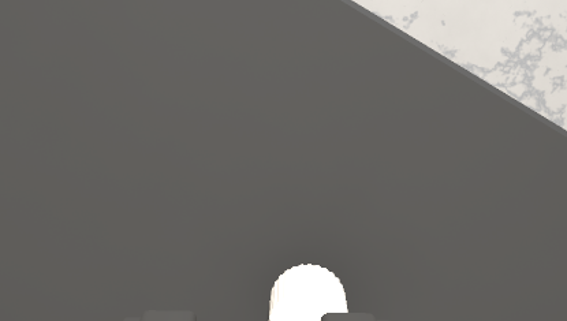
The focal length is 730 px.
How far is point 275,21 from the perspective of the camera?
0.829 ft

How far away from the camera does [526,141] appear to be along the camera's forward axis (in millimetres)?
262

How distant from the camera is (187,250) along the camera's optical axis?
10.83 inches

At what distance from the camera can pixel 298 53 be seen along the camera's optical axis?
255mm

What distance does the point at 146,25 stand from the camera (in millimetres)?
254

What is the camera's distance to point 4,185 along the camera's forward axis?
0.269m

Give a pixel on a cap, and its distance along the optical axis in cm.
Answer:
(303, 309), 25.6 cm

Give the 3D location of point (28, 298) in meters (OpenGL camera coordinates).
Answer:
(-0.099, -0.053, -0.281)

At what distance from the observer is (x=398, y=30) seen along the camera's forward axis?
254mm

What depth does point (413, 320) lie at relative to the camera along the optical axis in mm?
281
